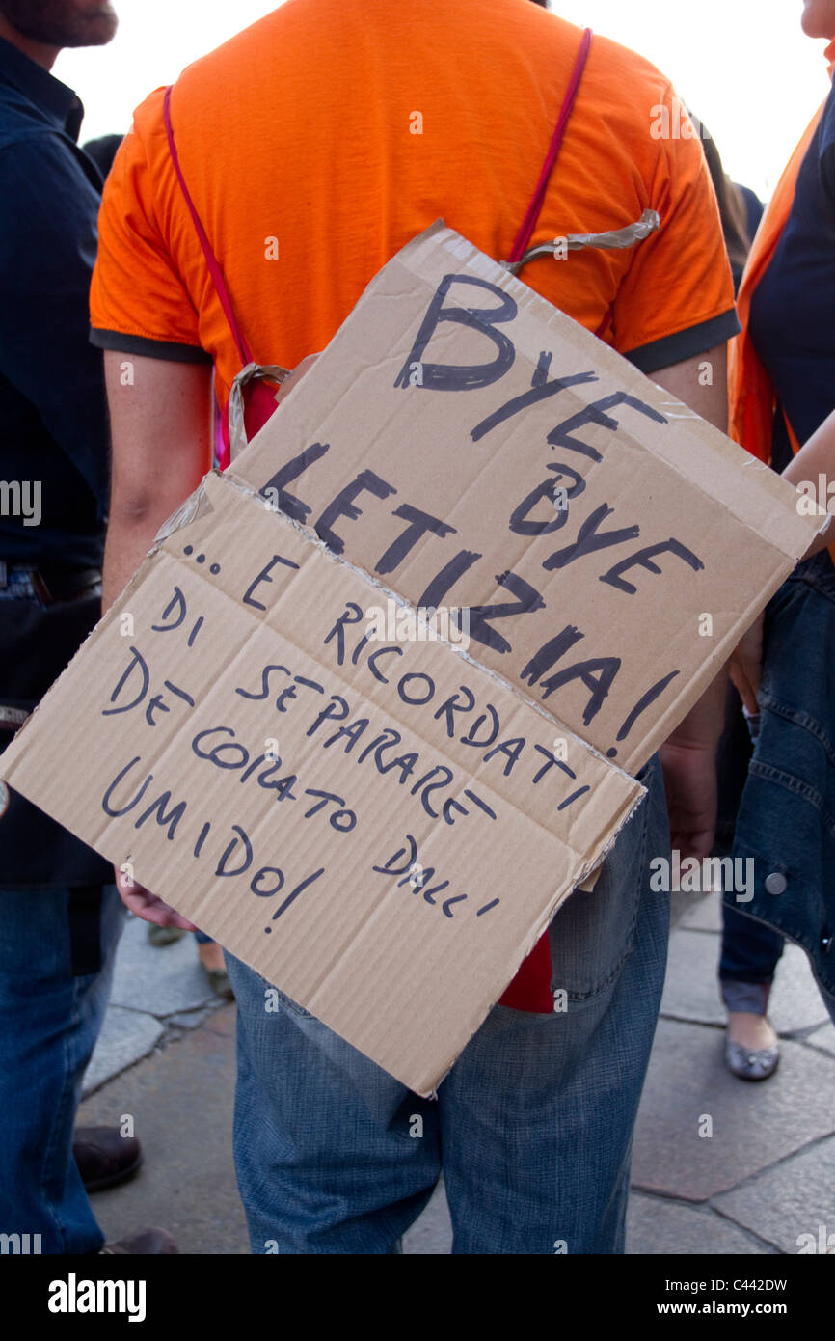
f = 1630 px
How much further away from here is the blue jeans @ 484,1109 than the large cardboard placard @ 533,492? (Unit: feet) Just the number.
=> 0.7
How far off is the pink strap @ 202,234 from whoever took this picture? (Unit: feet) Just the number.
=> 4.1
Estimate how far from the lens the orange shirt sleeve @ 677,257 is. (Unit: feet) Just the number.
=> 4.2
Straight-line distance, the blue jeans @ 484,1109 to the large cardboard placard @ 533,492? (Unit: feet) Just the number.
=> 1.7
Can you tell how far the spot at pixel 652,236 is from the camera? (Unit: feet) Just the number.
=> 4.2
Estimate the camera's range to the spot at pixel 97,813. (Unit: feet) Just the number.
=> 3.9
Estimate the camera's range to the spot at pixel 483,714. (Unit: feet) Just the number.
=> 3.8
